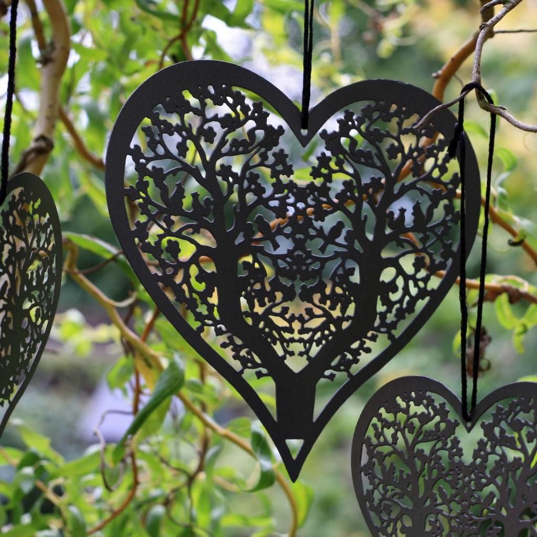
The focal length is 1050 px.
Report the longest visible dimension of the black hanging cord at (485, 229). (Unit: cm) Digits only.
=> 12.0
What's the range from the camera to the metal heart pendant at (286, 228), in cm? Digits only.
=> 38.1
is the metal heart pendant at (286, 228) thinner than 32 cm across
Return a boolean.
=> true
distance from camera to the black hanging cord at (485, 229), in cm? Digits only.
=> 37.3
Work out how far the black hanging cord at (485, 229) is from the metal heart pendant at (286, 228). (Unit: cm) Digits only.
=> 7.1
